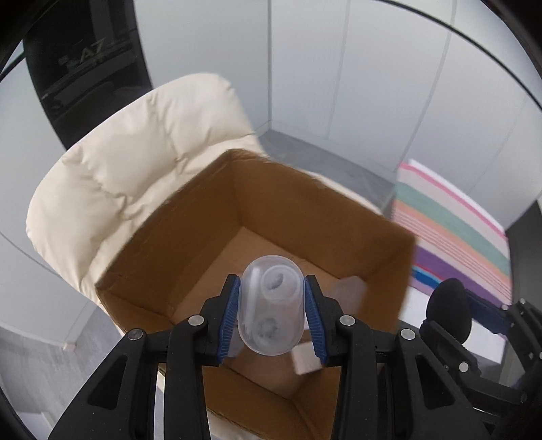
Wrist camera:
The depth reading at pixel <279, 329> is 4.4 inches.
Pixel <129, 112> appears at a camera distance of 10.5 inches.
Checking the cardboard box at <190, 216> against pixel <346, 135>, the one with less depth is the cardboard box at <190, 216>.
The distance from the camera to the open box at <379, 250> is 10.6 inches.
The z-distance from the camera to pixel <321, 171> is 44.5 inches.
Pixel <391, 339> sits 2.6 inches from the camera.
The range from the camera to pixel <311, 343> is 11.4 inches.
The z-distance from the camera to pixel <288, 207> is 12.7 inches.
